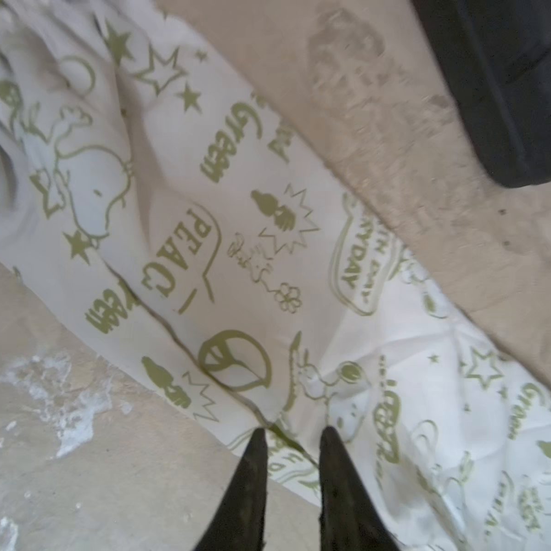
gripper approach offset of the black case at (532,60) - 0.172 metres
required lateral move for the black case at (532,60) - right
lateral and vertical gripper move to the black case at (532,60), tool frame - 0.154 metres right, 0.112 metres up
